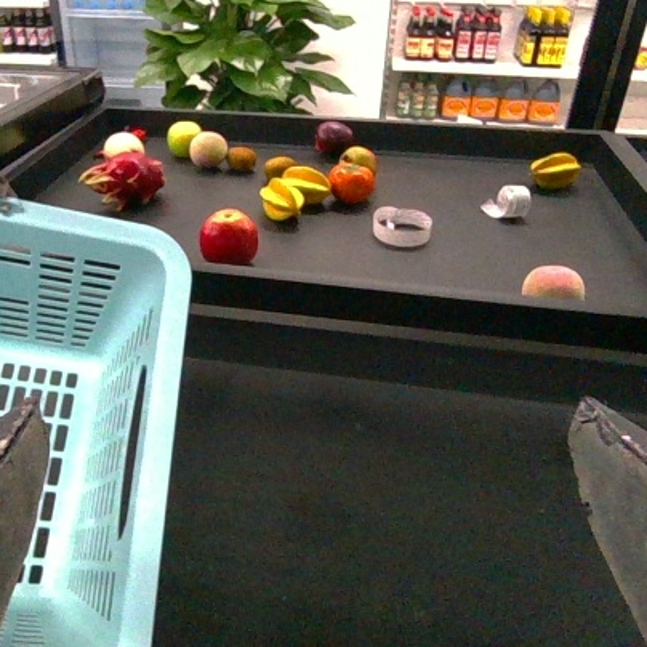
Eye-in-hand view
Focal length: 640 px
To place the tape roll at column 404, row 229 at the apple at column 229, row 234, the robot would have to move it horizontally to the left in the image.
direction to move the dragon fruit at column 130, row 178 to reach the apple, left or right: right
